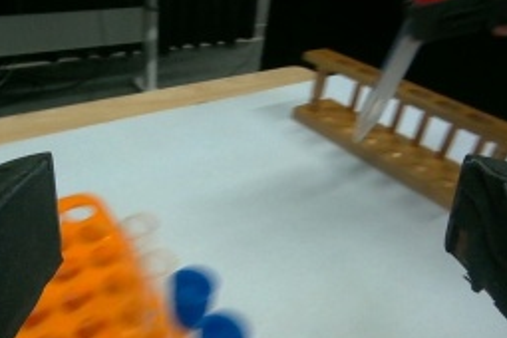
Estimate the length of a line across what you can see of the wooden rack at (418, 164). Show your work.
Real size ≈ 8.9 cm
Edge pixels: (391, 174), (426, 89)
Size in the image = √((426 − 391)² + (174 − 89)²) = 92 px
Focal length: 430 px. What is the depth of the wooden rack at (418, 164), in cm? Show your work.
Depth = focal length × real size / size in the image = 430 × 8.9 / 92 = 41.6 cm
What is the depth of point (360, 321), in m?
0.287
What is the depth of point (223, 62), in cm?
246.7
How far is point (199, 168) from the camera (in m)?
0.425
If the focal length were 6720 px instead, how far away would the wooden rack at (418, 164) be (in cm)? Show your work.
Depth = focal length × real size / size in the image = 6720 × 8.9 / 92 = 650.1 cm
